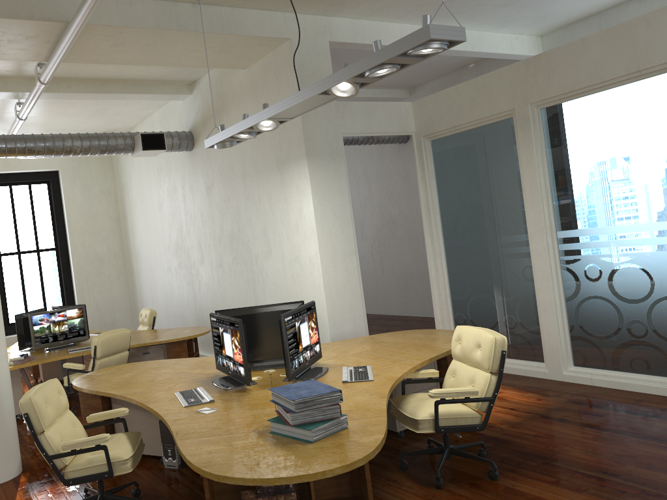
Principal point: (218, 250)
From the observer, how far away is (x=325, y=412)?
323 cm

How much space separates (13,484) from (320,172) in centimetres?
452

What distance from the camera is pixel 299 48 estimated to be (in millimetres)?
6669

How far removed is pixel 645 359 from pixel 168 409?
15.0 ft

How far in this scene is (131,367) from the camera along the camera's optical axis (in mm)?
5988

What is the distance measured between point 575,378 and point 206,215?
5.28m

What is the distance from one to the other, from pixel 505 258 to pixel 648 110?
204 cm

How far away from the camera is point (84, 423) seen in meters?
5.50

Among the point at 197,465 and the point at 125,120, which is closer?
the point at 197,465

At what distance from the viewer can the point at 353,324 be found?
6.80 meters

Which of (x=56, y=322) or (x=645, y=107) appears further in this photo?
(x=56, y=322)

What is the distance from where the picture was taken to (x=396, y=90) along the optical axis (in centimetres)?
1102

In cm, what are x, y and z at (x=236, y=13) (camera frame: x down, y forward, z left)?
(-258, 630, -20)

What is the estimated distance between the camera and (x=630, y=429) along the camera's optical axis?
15.1 ft

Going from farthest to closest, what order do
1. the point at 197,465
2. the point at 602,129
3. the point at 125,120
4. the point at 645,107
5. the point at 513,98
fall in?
the point at 125,120, the point at 513,98, the point at 602,129, the point at 645,107, the point at 197,465

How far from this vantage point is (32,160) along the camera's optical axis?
11967mm

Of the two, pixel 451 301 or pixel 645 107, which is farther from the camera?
pixel 451 301

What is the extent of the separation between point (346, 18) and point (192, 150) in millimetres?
3174

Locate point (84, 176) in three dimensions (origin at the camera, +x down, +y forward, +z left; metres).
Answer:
(-1.59, 12.45, 2.88)

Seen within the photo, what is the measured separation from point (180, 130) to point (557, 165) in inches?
218

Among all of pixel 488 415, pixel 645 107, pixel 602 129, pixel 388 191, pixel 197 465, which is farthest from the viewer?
pixel 388 191

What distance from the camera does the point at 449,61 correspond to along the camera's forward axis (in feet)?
31.3

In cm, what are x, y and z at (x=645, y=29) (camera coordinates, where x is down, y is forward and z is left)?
(-194, 507, -375)
